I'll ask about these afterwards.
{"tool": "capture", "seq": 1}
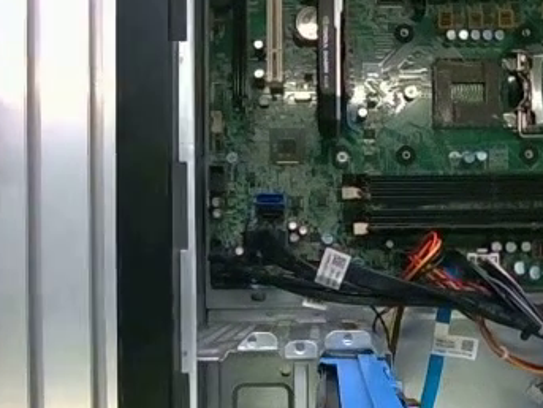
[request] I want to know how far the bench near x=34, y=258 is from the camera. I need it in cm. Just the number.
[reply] 41.0
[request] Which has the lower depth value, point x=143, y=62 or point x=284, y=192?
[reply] point x=143, y=62
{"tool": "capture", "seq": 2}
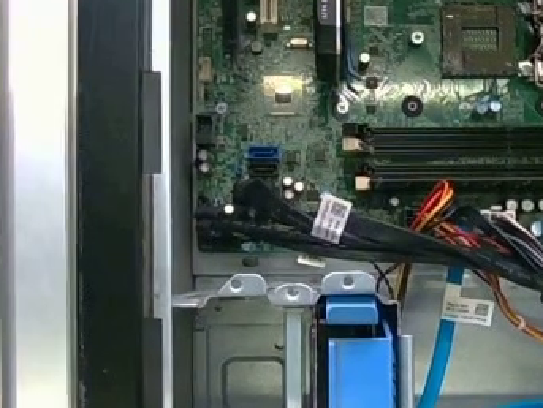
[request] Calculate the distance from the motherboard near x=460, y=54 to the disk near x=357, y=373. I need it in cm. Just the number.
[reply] 21.7
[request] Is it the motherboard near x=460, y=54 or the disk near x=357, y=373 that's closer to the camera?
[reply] disk
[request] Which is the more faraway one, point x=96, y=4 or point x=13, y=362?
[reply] point x=13, y=362
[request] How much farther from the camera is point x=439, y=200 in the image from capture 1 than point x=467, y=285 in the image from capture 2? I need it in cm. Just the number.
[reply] 6.9
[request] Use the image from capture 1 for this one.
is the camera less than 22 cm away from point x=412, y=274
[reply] no
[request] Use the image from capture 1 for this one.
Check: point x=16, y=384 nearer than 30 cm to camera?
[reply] no
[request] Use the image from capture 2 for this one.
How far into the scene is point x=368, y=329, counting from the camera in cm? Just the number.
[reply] 20.5
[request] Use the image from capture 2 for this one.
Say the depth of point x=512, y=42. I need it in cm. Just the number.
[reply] 34.6
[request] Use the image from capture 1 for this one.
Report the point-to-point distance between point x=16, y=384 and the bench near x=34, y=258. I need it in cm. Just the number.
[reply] 8.1
